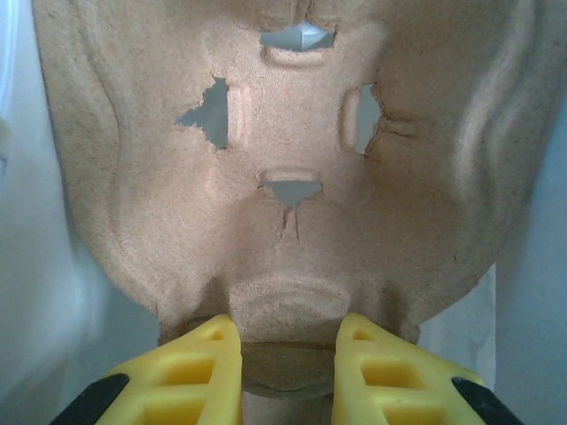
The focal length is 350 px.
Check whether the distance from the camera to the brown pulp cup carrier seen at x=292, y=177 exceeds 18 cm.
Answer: no
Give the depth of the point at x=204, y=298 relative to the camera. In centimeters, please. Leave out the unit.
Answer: 9.4
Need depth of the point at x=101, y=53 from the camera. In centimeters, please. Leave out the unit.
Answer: 7.3
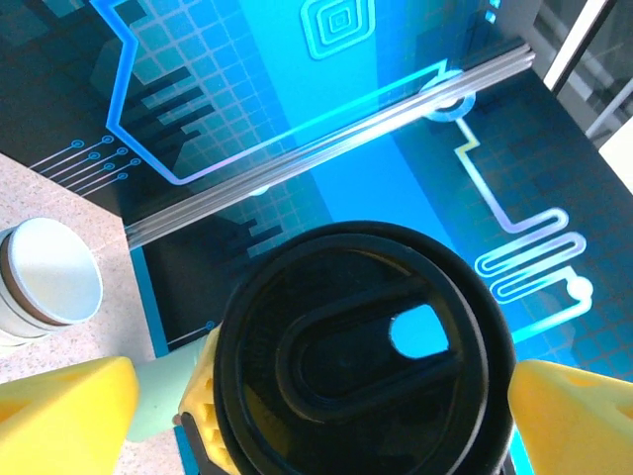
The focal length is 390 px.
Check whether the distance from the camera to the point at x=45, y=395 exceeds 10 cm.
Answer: no
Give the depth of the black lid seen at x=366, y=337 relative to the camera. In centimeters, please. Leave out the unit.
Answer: 10.4
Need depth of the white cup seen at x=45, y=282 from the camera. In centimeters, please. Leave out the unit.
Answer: 27.9
